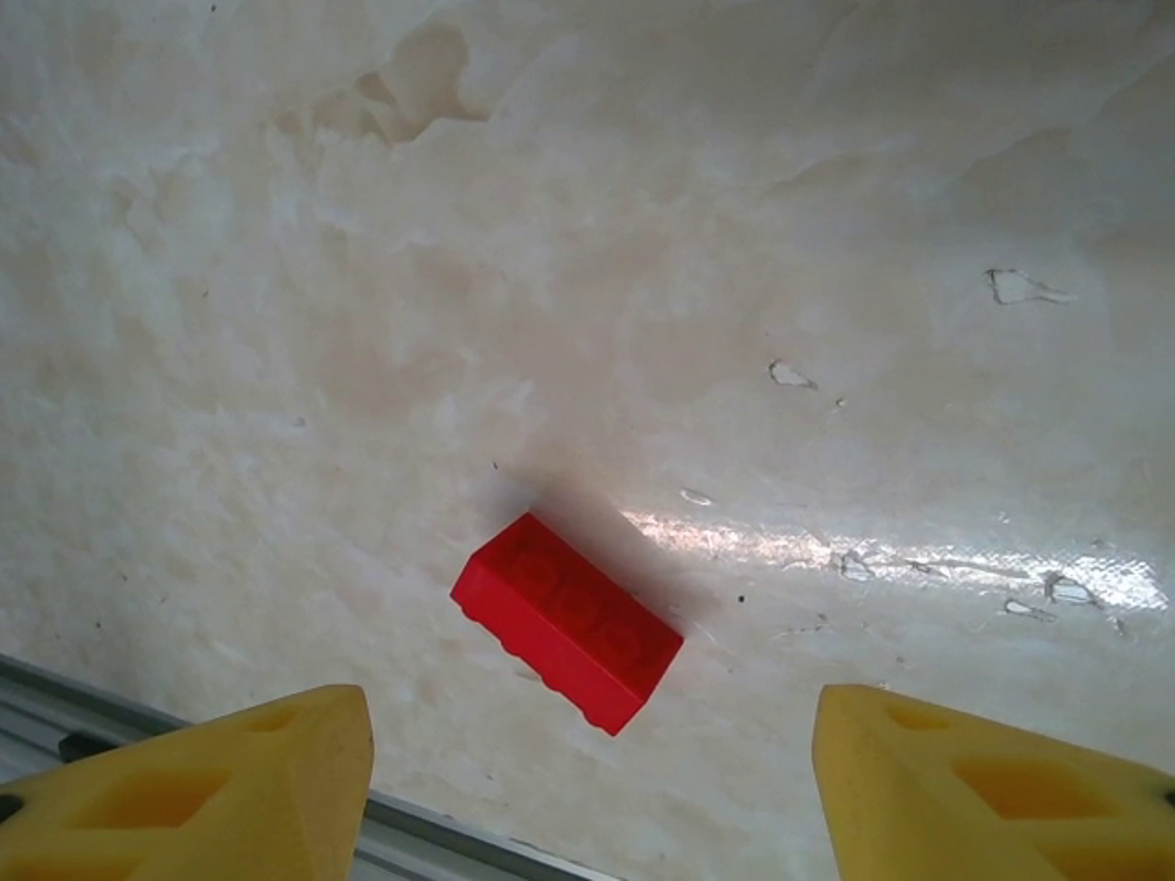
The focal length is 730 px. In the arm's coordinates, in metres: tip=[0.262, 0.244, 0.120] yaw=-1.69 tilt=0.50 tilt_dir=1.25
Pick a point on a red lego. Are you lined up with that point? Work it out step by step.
Red lego: pixel (557, 613)
Spot straight below the gripper: (794, 452)
Offset right in the picture ≈ -0.056 m
Offset up in the picture ≈ -0.049 m
Picture right, in the arm's axes = (cos(yaw), sin(yaw)) = (cos(-1.69), sin(-1.69)) = (-0.119, -0.993)
Picture up, in the arm's axes = (-sin(yaw), cos(yaw)) = (0.993, -0.119)
Move = offset right × picture right + offset up × picture up = -0.056 × (-0.119, -0.993) + (-0.049) × (0.993, -0.119) = (-0.042, 0.061) m
Goal = tip + move = (0.262, 0.244) + (-0.042, 0.061) = (0.220, 0.305) m
Length of the move = √((-0.042)² + 0.061²) = 0.074 m
Lined up (within 0.02 m)? 0.074 ≥ 0.02, so no
